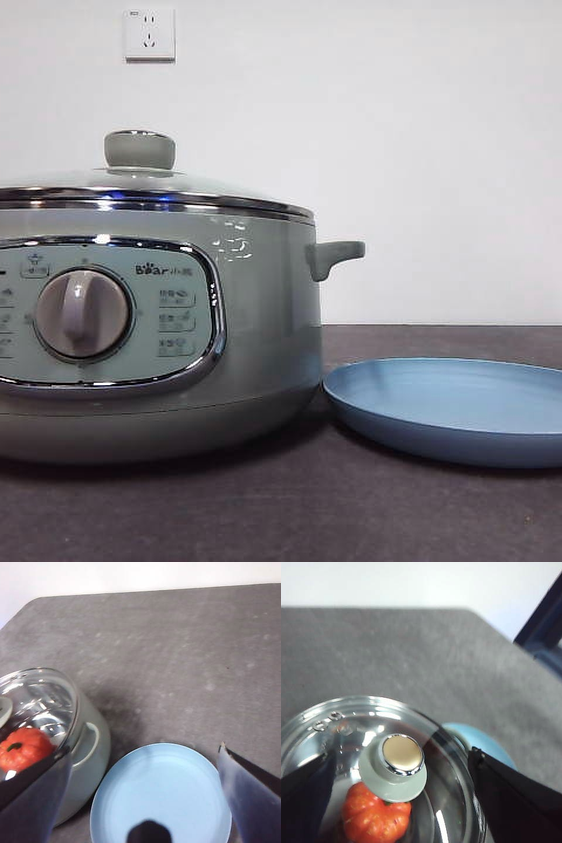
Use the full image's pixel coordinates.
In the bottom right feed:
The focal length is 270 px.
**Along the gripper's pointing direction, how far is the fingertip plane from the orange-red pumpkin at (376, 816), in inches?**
4.6 inches.

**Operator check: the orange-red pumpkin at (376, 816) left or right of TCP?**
Left.

